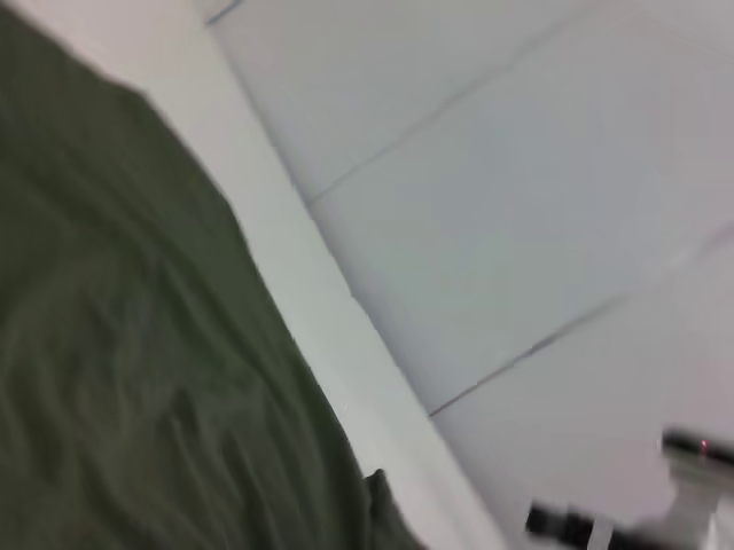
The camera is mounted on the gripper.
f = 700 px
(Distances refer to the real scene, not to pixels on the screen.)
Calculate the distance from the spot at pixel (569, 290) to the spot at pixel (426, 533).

It's about 41.3 centimetres.

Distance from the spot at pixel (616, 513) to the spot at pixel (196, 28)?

approx 92.6 centimetres

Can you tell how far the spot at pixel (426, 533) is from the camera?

It's roughly 65.7 centimetres from the lens.

